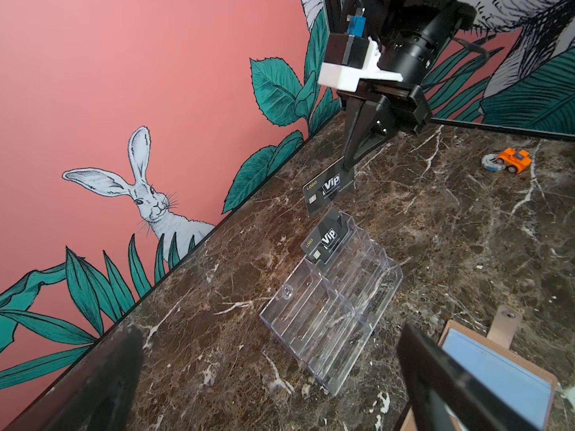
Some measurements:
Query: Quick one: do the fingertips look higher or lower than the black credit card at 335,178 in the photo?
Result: lower
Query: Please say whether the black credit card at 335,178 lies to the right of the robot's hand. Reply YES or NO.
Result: YES
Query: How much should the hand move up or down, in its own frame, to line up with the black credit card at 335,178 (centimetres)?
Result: 5.3 down
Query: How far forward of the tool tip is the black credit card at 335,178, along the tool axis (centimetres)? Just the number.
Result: 25.2
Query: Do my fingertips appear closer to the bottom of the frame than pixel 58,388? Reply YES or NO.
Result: NO
